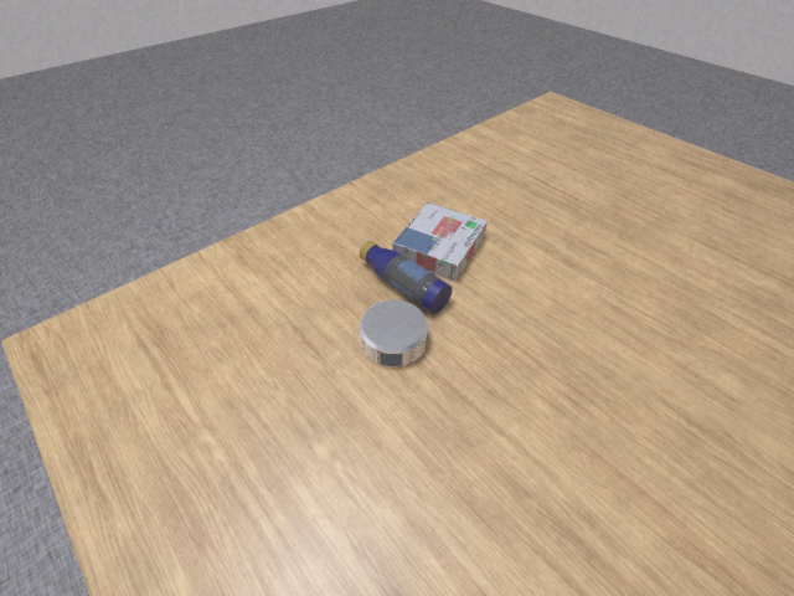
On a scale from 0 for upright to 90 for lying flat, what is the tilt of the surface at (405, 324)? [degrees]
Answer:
90
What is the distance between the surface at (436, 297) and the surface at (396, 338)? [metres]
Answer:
0.08
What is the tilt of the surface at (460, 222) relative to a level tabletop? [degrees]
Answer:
0
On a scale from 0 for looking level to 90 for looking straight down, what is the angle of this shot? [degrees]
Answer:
47
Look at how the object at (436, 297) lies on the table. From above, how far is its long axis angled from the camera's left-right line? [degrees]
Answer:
44
